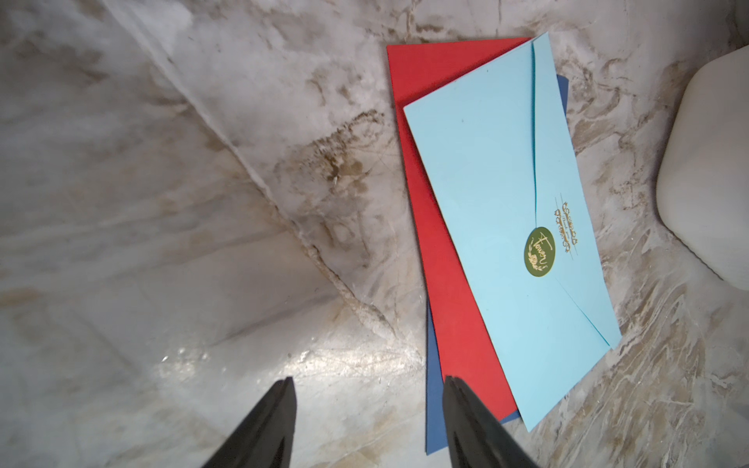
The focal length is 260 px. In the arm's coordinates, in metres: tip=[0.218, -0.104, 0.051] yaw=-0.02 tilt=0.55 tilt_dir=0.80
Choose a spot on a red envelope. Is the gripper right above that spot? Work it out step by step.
Red envelope: at (425, 65)
Where the gripper would land: (338, 341)
Gap right in the picture ≈ 0.048 m
Gap up in the picture ≈ 0.134 m
Picture right, in the arm's axes = (cos(yaw), sin(yaw)) = (cos(-0.02), sin(-0.02)) = (1.000, -0.020)
Picture up, in the arm's axes = (-sin(yaw), cos(yaw)) = (0.020, 1.000)
Move = gap right × picture right + gap up × picture up = 0.048 × (1.000, -0.020) + 0.134 × (0.020, 1.000) = (0.051, 0.133) m
New position = tip + move = (0.218, -0.104) + (0.051, 0.133) = (0.269, 0.029) m
Length of the move = √(0.051² + 0.133²) = 0.142 m
Lined up (within 0.02 m)? 0.142 ≥ 0.02, so no
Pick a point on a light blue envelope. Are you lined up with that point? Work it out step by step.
Light blue envelope: at (490, 132)
Where the gripper would land: (338, 341)
Gap right in the picture ≈ 0.095 m
Gap up in the picture ≈ 0.107 m
Picture right, in the arm's axes = (cos(yaw), sin(yaw)) = (cos(-0.02), sin(-0.02)) = (1.000, -0.020)
Picture up, in the arm's axes = (-sin(yaw), cos(yaw)) = (0.020, 1.000)
Move = gap right × picture right + gap up × picture up = 0.095 × (1.000, -0.020) + 0.107 × (0.020, 1.000) = (0.097, 0.105) m
New position = tip + move = (0.218, -0.104) + (0.097, 0.105) = (0.315, 0.001) m
Length of the move = √(0.097² + 0.105²) = 0.143 m
Lined up (within 0.02 m)? 0.143 ≥ 0.02, so no
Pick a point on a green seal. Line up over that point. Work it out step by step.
Green seal: at (539, 252)
Where the gripper would land: (338, 341)
Gap right in the picture ≈ 0.143 m
Gap up in the picture ≈ 0.036 m
Picture right, in the arm's axes = (cos(yaw), sin(yaw)) = (cos(-0.02), sin(-0.02)) = (1.000, -0.020)
Picture up, in the arm's axes = (-sin(yaw), cos(yaw)) = (0.020, 1.000)
Move = gap right × picture right + gap up × picture up = 0.143 × (1.000, -0.020) + 0.036 × (0.020, 1.000) = (0.144, 0.033) m
New position = tip + move = (0.218, -0.104) + (0.144, 0.033) = (0.362, -0.071) m
Length of the move = √(0.144² + 0.033²) = 0.148 m
Lined up before moving (within 0.02 m)? 0.148 ≥ 0.02, so no
